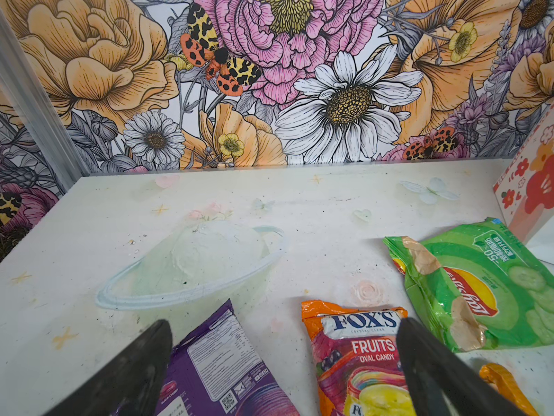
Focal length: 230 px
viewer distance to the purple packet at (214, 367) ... 239 millimeters
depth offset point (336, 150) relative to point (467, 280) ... 280 millimeters
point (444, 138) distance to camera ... 601 millimeters
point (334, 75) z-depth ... 485 millimeters
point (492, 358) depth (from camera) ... 264 millimeters
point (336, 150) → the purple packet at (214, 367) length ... 506 millimeters
